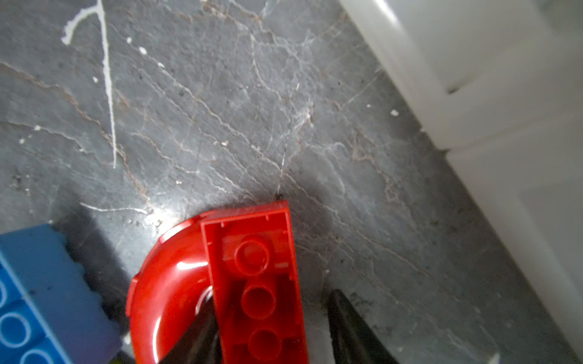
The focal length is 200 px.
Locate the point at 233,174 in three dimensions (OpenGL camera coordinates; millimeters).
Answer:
(-21, 3, -94)

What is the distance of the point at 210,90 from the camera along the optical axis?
0.091m

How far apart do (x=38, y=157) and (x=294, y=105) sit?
122 mm

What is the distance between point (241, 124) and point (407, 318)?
4.59 inches

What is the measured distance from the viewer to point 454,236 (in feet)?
0.307

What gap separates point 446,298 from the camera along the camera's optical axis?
0.096 meters

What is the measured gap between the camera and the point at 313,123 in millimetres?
91

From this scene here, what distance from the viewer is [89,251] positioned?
98mm

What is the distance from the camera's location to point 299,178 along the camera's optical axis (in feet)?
0.306

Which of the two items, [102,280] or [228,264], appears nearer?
[228,264]

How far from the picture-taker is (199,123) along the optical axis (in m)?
0.092

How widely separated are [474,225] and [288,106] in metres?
0.099

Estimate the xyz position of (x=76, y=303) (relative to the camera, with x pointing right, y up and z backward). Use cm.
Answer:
(-8.6, -4.8, -8.6)

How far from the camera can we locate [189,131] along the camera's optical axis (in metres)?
0.093

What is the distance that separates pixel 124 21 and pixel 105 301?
12.3 cm

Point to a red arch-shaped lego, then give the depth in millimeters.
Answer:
[252, 284], 74 millimeters
